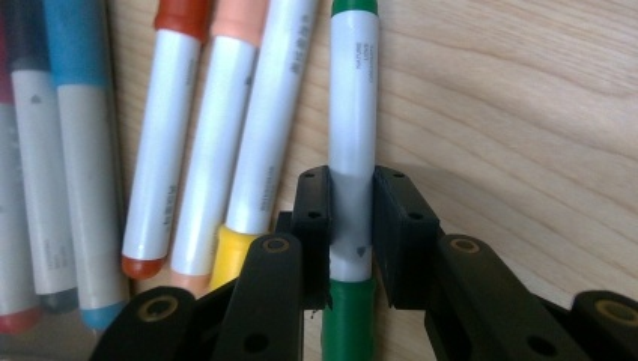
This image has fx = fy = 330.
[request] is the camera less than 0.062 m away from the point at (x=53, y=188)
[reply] nope
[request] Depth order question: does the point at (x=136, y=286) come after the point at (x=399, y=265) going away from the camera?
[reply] yep
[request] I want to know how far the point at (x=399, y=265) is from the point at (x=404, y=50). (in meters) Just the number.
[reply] 0.072
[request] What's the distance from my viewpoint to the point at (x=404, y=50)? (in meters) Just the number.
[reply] 0.107
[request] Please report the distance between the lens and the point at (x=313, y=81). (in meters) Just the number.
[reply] 0.115
